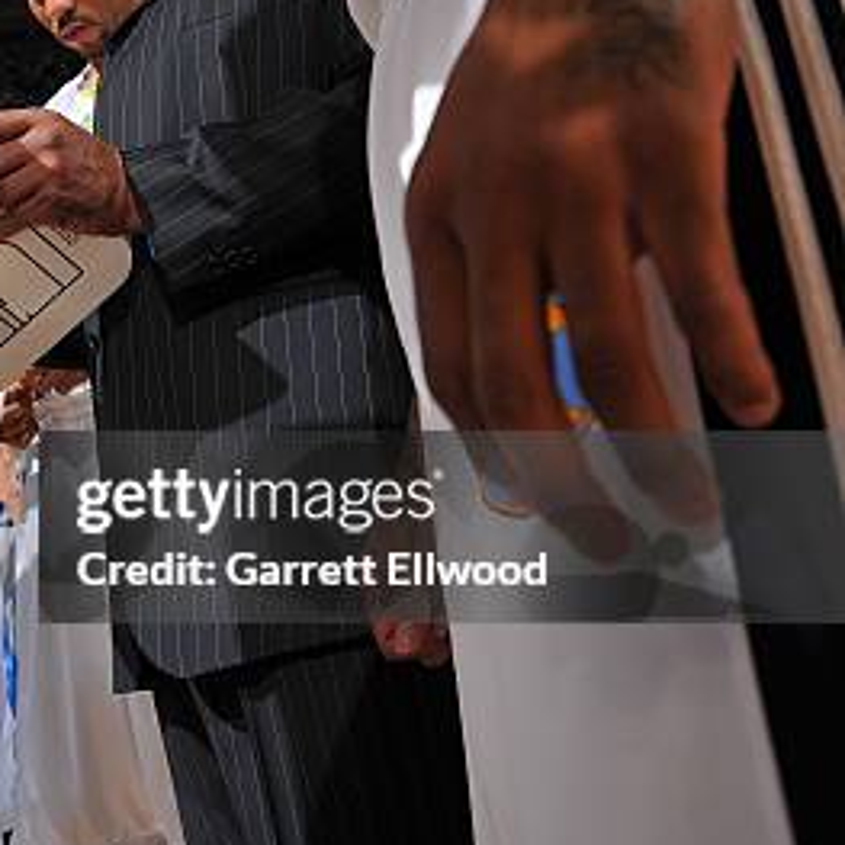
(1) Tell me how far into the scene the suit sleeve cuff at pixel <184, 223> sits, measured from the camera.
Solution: 8.2 feet
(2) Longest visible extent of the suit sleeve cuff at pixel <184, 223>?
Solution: 0.5 feet
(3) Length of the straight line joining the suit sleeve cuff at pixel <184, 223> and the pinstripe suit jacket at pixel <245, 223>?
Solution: 0.2 feet
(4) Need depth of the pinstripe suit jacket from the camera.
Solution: 8.1 feet
